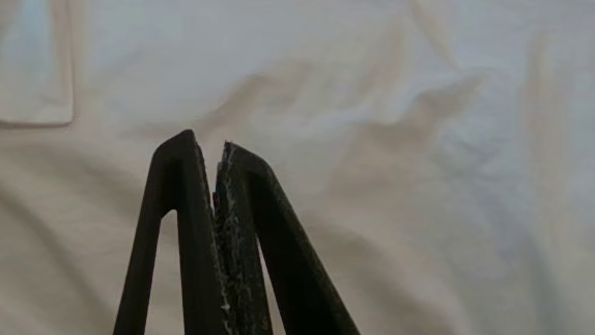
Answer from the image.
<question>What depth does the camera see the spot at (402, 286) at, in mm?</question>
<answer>about 381 millimeters</answer>
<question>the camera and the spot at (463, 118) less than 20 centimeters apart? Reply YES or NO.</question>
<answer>NO</answer>
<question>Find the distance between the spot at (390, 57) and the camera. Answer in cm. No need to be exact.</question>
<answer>about 39 centimeters</answer>
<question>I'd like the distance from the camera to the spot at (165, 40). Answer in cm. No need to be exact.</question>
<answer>about 38 centimeters</answer>
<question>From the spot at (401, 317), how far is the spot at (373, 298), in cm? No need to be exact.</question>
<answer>about 2 centimeters</answer>
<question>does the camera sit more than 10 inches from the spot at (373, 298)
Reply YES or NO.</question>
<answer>YES</answer>
